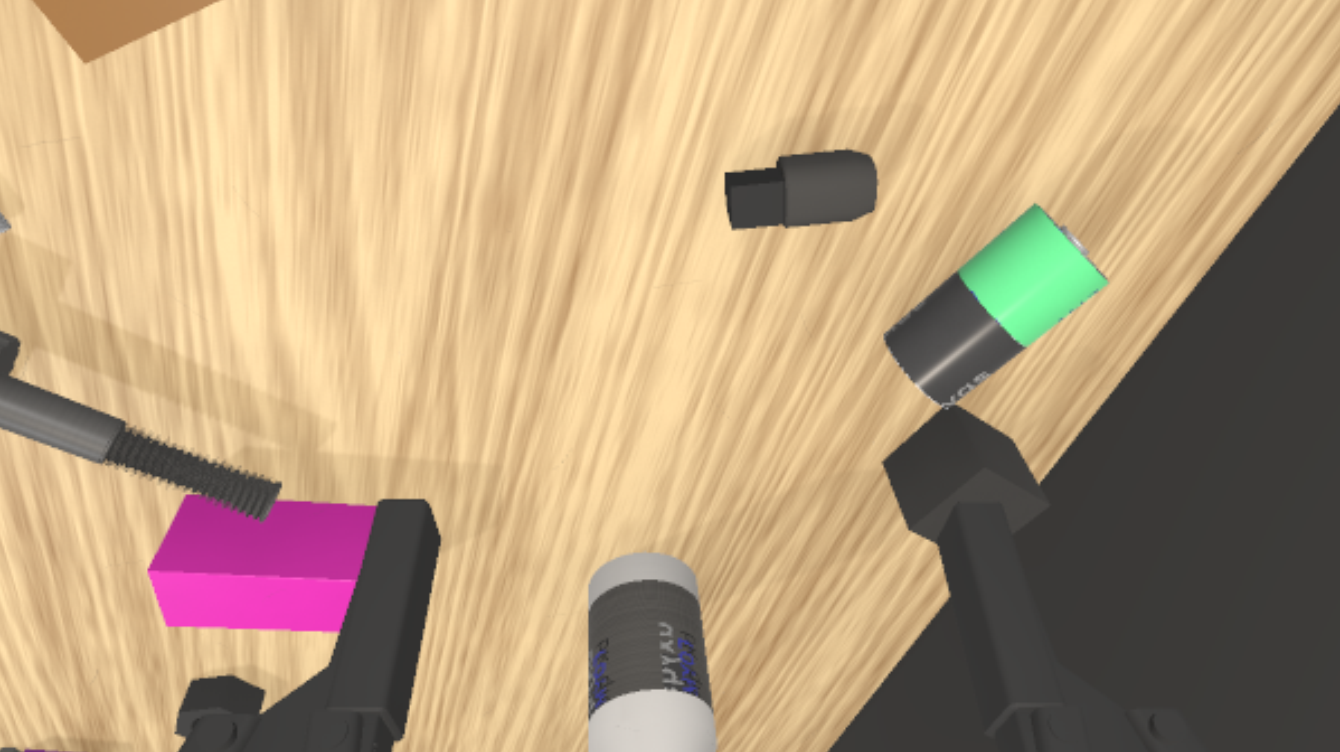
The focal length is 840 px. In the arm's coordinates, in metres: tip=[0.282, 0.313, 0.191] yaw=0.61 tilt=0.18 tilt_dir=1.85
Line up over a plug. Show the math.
Plug: pixel (804, 191)
Spot straight below the gripper: (650, 186)
Offset right in the image ≈ 0.043 m
Offset up in the image ≈ 0.007 m
Image right, in the arm's axes = (cos(yaw), sin(yaw)) = (cos(0.61), sin(0.61)) = (0.820, 0.573)
Image up, in the arm's axes = (-sin(yaw), cos(yaw)) = (-0.573, 0.820)
Move = offset right · image right + offset up · image up = 0.043 · (0.820, 0.573) + 0.007 · (-0.573, 0.820) = (0.031, 0.030) m
Target = tip + move = (0.282, 0.313) + (0.031, 0.030) = (0.313, 0.343) m
Length of the move = √(0.031² + 0.030²) = 0.043 m
Lined up to begin with (within 0.02 m)? 0.043 ≥ 0.02, so no
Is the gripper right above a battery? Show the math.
Battery: pixel (994, 307)
Spot straight below the gripper: (650, 186)
Offset right in the image ≈ 0.103 m
Offset up in the image ≈ -0.026 m
Image right, in the arm's axes = (cos(yaw), sin(yaw)) = (cos(0.61), sin(0.61)) = (0.820, 0.573)
Image up, in the arm's axes = (-sin(yaw), cos(yaw)) = (-0.573, 0.820)
Move = offset right · image right + offset up · image up = 0.103 · (0.820, 0.573) + (-0.026) · (-0.573, 0.820) = (0.099, 0.038) m
Target = tip + move = (0.282, 0.313) + (0.099, 0.038) = (0.381, 0.351) m
Length of the move = √(0.099² + 0.038²) = 0.106 m
Lined up (within 0.02 m)? 0.106 ≥ 0.02, so no
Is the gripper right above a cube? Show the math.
Cube: pixel (960, 471)
Spot straight below the gripper: (650, 186)
Offset right in the image ≈ 0.109 m
Offset up in the image ≈ -0.092 m
Image right, in the arm's axes = (cos(yaw), sin(yaw)) = (cos(0.61), sin(0.61)) = (0.820, 0.573)
Image up, in the arm's axes = (-sin(yaw), cos(yaw)) = (-0.573, 0.820)
Move = offset right · image right + offset up · image up = 0.109 · (0.820, 0.573) + (-0.092) · (-0.573, 0.820) = (0.142, -0.013) m
Target = tip + move = (0.282, 0.313) + (0.142, -0.013) = (0.424, 0.300) m
Length of the move = √(0.142² + (-0.013)²) = 0.143 m
Lined up (within 0.02 m)? 0.143 ≥ 0.02, so no
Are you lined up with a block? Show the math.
Block: pixel (260, 565)
Spot straight below the gripper: (650, 186)
Offset right in the image ≈ -0.137 m
Offset up in the image ≈ -0.124 m
Image right, in the arm's axes = (cos(yaw), sin(yaw)) = (cos(0.61), sin(0.61)) = (0.820, 0.573)
Image up, in the arm's axes = (-sin(yaw), cos(yaw)) = (-0.573, 0.820)
Move = offset right · image right + offset up · image up = -0.137 · (0.820, 0.573) + (-0.124) · (-0.573, 0.820) = (-0.041, -0.180) m
Target = tip + move = (0.282, 0.313) + (-0.041, -0.180) = (0.241, 0.133) m
Length of the move = √((-0.041)² + (-0.180)²) = 0.185 m
Lined up (within 0.02 m)? 0.185 ≥ 0.02, so no
